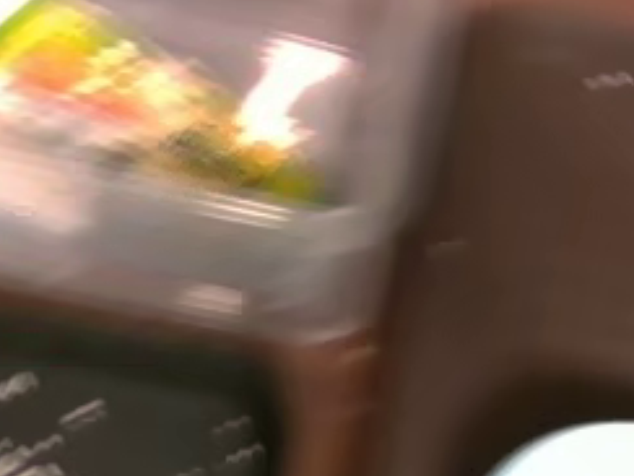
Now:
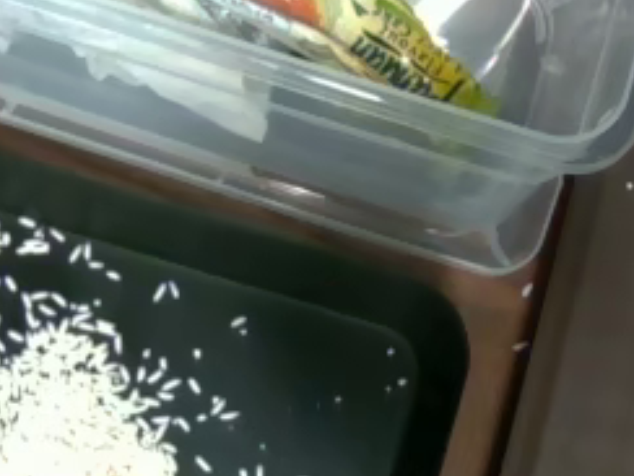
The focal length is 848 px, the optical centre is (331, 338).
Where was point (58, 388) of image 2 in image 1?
out of view
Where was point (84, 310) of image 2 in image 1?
out of view
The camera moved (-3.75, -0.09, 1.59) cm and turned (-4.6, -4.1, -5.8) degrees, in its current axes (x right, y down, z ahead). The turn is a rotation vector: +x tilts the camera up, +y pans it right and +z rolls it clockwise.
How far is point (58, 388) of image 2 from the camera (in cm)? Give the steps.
Same point in image 1: out of view, so can't triangulate
Depth by eye ~ 29.9 cm
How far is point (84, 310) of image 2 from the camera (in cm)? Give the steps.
Same point in image 1: out of view, so can't triangulate
Depth by eye ~ 30.5 cm
